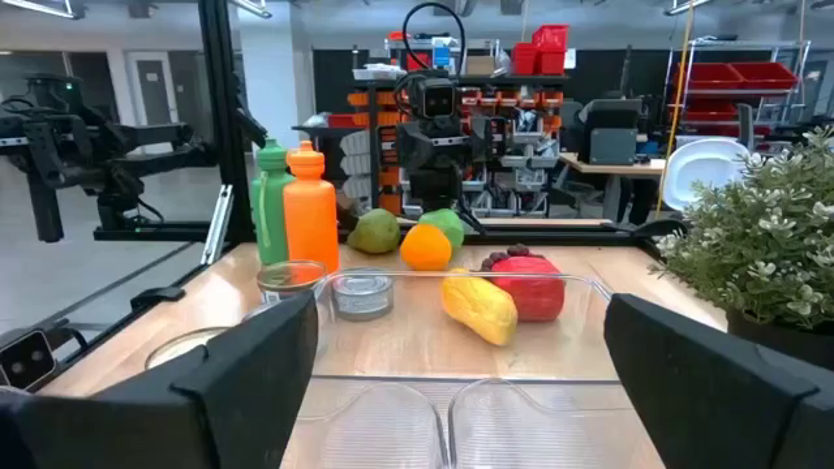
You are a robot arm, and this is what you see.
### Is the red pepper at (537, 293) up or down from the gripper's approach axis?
down

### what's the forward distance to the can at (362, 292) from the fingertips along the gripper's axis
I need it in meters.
0.347

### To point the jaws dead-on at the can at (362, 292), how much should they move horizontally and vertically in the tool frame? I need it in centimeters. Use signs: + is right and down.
-7.7, 17.9

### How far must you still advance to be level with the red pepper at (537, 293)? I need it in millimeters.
327

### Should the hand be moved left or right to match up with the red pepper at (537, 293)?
right

